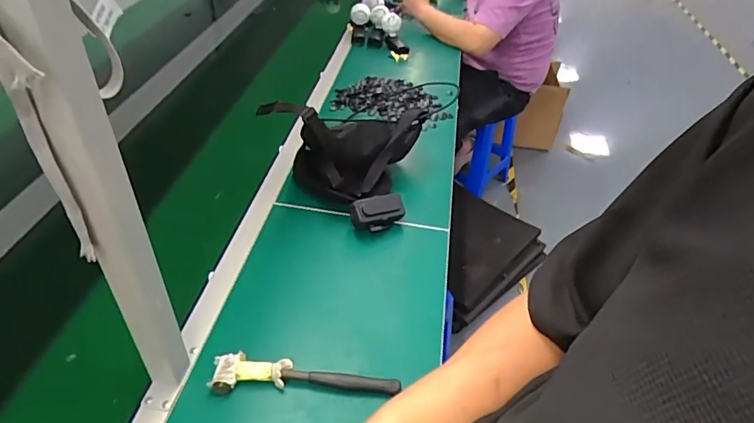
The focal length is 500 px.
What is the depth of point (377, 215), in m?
0.906
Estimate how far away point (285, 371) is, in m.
0.674
